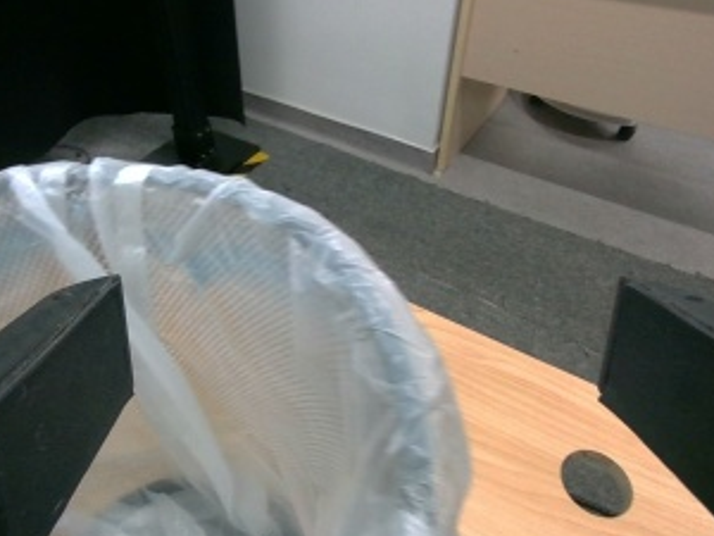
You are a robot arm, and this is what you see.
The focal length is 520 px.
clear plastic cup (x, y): Not in frame.
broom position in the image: No broom in this image.
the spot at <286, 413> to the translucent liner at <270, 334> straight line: 2 in.
